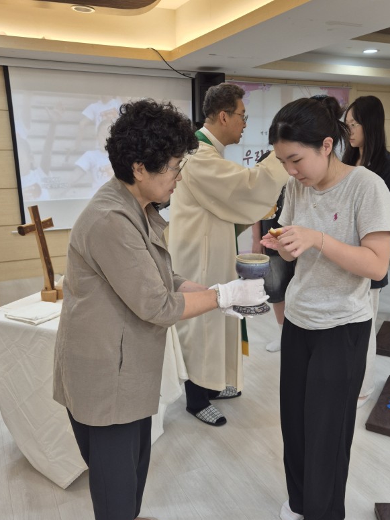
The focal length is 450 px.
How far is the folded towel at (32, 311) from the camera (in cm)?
184.2
